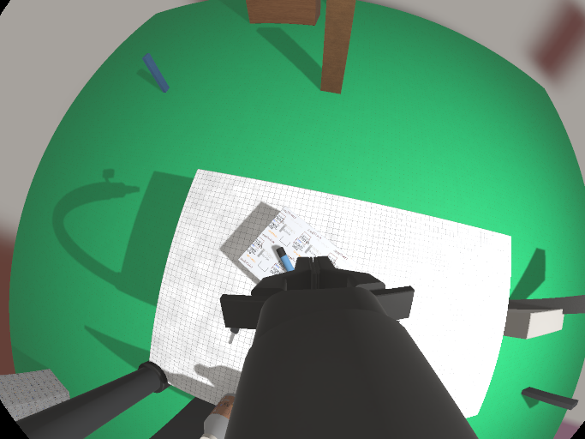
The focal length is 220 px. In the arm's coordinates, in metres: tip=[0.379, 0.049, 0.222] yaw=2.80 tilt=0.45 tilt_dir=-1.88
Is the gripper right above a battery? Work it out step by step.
Battery: pixel (284, 259)
Going straight down, the gripper lands at: (307, 274)
Offset right in the picture ≈ -0.040 m
Offset up in the picture ≈ 0.029 m
Picture right, in the arm's axes = (cos(yaw), sin(yaw)) = (cos(2.80), sin(2.80)) = (-0.942, 0.335)
Picture up, in the arm's axes = (-sin(yaw), cos(yaw)) = (-0.335, -0.942)
Move = offset right × picture right + offset up × picture up = -0.040 × (-0.942, 0.335) + 0.029 × (-0.335, -0.942) = (0.028, -0.041) m
Target = tip + move = (0.379, 0.049) + (0.028, -0.041) = (0.407, 0.008) m
Length of the move = √(0.028² + (-0.041)²) = 0.050 m
Lined up (within 0.02 m)? 0.050 ≥ 0.02, so no
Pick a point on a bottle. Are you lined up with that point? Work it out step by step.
Bottle: pixel (218, 418)
Going straight down, the gripper lands at: (307, 274)
Offset right in the picture ≈ -0.173 m
Offset up in the picture ≈ -0.296 m
Picture right, in the arm's axes = (cos(yaw), sin(yaw)) = (cos(2.80), sin(2.80)) = (-0.942, 0.335)
Picture up, in the arm's axes = (-sin(yaw), cos(yaw)) = (-0.335, -0.942)
Move = offset right × picture right + offset up × picture up = -0.173 × (-0.942, 0.335) + (-0.296) × (-0.335, -0.942) = (0.262, 0.221) m
Target = tip + move = (0.379, 0.049) + (0.262, 0.221) = (0.641, 0.270) m
Length of the move = √(0.262² + 0.221²) = 0.343 m
Lined up (within 0.02 m)? 0.343 ≥ 0.02, so no
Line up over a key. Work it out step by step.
Key: pixel (233, 333)
Going straight down, the gripper lands at: (307, 274)
Offset right in the picture ≈ -0.165 m
Offset up in the picture ≈ -0.135 m
Picture right, in the arm's axes = (cos(yaw), sin(yaw)) = (cos(2.80), sin(2.80)) = (-0.942, 0.335)
Picture up, in the arm's axes = (-sin(yaw), cos(yaw)) = (-0.335, -0.942)
Move = offset right × picture right + offset up × picture up = -0.165 × (-0.942, 0.335) + (-0.135) × (-0.335, -0.942) = (0.201, 0.072) m
Target = tip + move = (0.379, 0.049) + (0.201, 0.072) = (0.580, 0.121) m
Length of the move = √(0.201² + 0.072²) = 0.214 m
Lined up already (within 0.02 m)? 0.214 ≥ 0.02, so no
